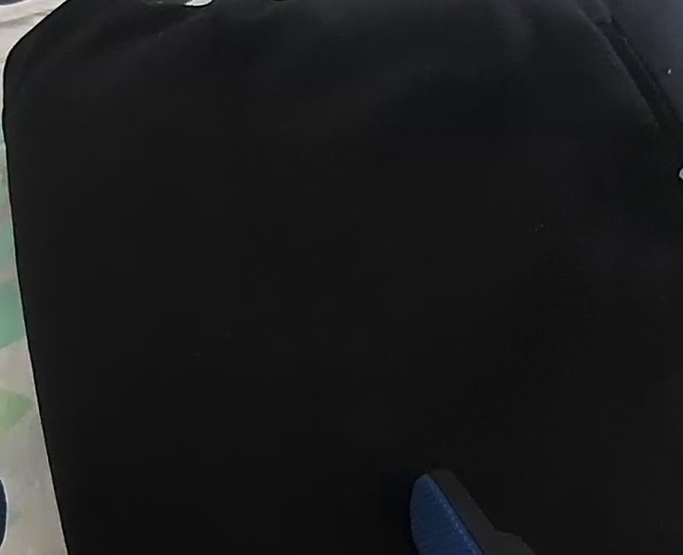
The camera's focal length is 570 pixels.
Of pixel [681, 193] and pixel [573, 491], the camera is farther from pixel [681, 193].
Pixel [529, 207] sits fifteen centimetres from the camera.
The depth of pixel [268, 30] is seventeen centimetres.
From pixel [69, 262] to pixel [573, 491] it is fourteen centimetres.
